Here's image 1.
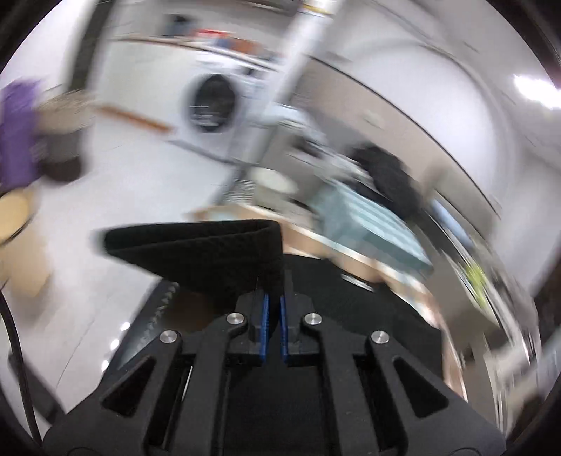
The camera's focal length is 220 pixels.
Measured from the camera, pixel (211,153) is 1.72 m away.
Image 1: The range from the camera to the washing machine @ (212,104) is 1.50 m.
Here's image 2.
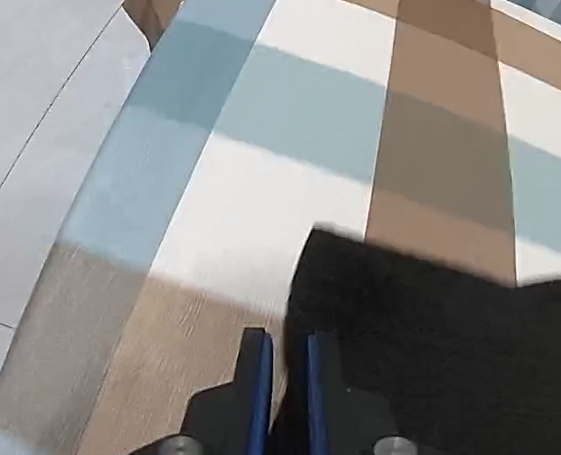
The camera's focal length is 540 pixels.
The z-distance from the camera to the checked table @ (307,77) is 0.25 m.
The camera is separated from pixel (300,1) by 0.28 m.
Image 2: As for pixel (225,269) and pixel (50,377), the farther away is pixel (225,269).
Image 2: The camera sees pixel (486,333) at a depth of 0.17 m.
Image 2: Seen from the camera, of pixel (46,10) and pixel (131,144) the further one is pixel (46,10).
